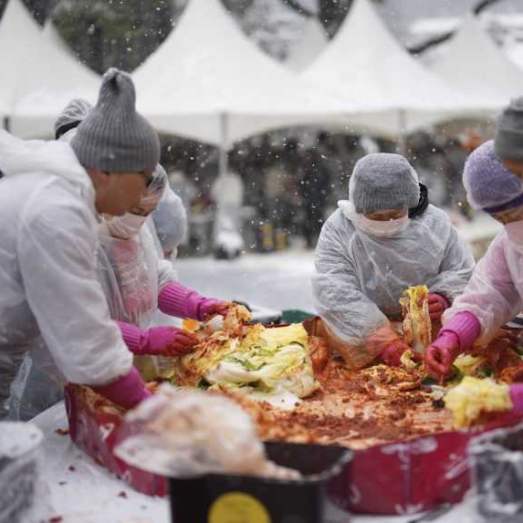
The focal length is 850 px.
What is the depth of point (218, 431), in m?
1.70
